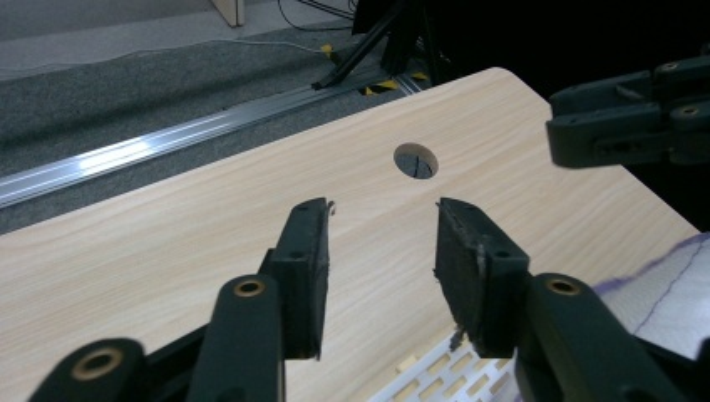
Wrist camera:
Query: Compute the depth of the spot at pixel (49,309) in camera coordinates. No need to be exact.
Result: Depth: 9 inches.
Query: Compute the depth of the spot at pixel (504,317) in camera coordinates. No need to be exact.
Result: Depth: 3 inches.
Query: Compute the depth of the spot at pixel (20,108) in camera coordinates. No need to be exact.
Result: Depth: 41 inches.
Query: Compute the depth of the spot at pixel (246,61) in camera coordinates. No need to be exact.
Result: Depth: 54 inches.
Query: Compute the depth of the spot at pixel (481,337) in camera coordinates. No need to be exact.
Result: Depth: 3 inches.
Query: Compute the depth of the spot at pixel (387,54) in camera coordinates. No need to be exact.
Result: Depth: 56 inches.
